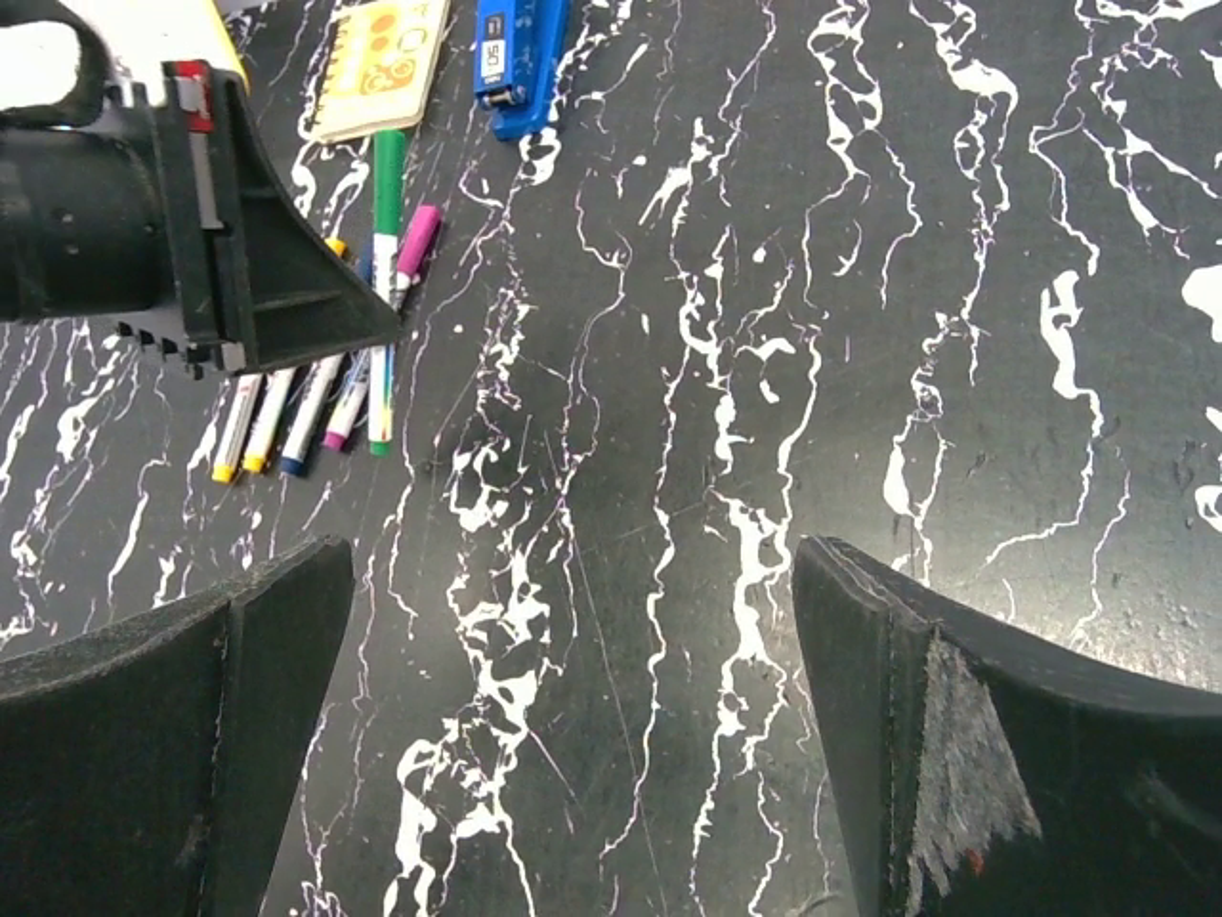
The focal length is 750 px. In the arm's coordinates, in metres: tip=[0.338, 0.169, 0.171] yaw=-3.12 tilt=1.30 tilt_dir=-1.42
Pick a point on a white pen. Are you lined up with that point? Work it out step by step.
White pen: at (256, 453)
Going straight down, the gripper lands at: (743, 655)
Gap right in the picture ≈ -0.249 m
Gap up in the picture ≈ 0.117 m
Picture right, in the arm's axes = (cos(yaw), sin(yaw)) = (cos(-3.12), sin(-3.12)) = (-1.000, -0.022)
Picture up, in the arm's axes = (-sin(yaw), cos(yaw)) = (0.022, -1.000)
Move = gap right × picture right + gap up × picture up = -0.249 × (-1.000, -0.022) + 0.117 × (0.022, -1.000) = (0.252, -0.112) m
Target = tip + move = (0.338, 0.169) + (0.252, -0.112) = (0.590, 0.057) m
Length of the move = √(0.252² + (-0.112)²) = 0.276 m
Lined up (within 0.02 m)? 0.276 ≥ 0.02, so no
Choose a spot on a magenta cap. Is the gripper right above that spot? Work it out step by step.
Magenta cap: at (426, 220)
Going straight down, the gripper lands at: (743, 655)
Gap right in the picture ≈ -0.152 m
Gap up in the picture ≈ 0.238 m
Picture right, in the arm's axes = (cos(yaw), sin(yaw)) = (cos(-3.12), sin(-3.12)) = (-1.000, -0.022)
Picture up, in the arm's axes = (-sin(yaw), cos(yaw)) = (0.022, -1.000)
Move = gap right × picture right + gap up × picture up = -0.152 × (-1.000, -0.022) + 0.238 × (0.022, -1.000) = (0.157, -0.235) m
Target = tip + move = (0.338, 0.169) + (0.157, -0.235) = (0.495, -0.066) m
Length of the move = √(0.157² + (-0.235)²) = 0.283 m
Lined up (within 0.02 m)? 0.283 ≥ 0.02, so no
